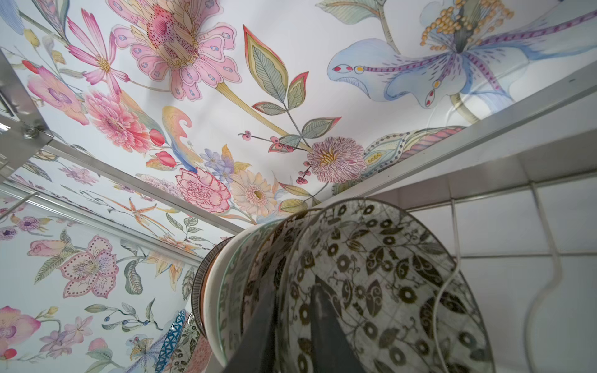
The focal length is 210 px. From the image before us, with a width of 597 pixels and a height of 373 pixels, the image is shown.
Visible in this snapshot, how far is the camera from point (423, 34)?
0.639 feet

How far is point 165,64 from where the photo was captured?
266 millimetres

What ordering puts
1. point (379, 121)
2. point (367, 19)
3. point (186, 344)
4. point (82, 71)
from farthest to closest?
1. point (186, 344)
2. point (82, 71)
3. point (379, 121)
4. point (367, 19)

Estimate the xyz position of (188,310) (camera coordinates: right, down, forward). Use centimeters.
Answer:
(-23.7, 29.4, 48.5)

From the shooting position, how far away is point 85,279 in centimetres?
63.0

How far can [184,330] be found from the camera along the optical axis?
16.83 inches

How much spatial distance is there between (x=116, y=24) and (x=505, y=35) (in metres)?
0.398

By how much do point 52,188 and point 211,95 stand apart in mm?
672

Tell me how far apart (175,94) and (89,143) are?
274 millimetres

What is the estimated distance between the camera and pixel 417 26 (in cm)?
19.1

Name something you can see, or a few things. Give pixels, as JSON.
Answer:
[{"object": "end bowl", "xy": [387, 274]}]

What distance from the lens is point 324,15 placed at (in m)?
0.199

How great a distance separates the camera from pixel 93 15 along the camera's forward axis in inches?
9.35

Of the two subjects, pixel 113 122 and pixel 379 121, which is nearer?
pixel 379 121

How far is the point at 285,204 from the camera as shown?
0.427 meters

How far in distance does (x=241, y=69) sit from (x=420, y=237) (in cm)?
24.4

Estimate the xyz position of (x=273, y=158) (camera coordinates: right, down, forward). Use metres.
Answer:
(-0.029, -0.028, 0.348)

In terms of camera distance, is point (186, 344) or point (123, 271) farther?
point (123, 271)
